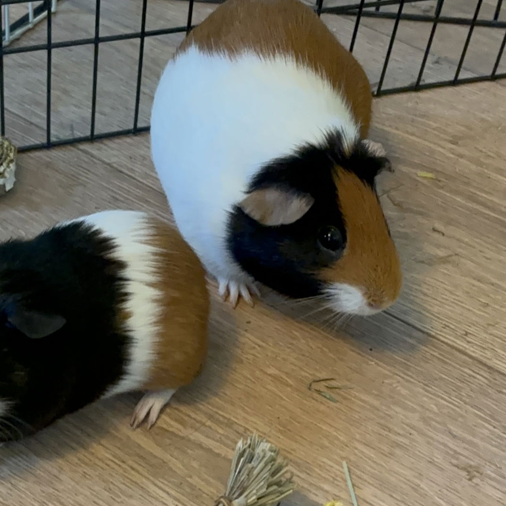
d(the guinea pig @ [276, 158], the surface at [487, 448]) ... 0.214 m.
the guinea pig @ [276, 158] observed depth ... 0.832 m.
the surface at [428, 217] to the surface at [26, 221] straight line ... 0.278 m.
the surface at [386, 46] distance from viewpoint ... 1.106 m.
the surface at [428, 217] vs the surface at [487, 448] closest ... The surface at [487, 448].
the surface at [26, 221] range from camera ... 0.921 m.
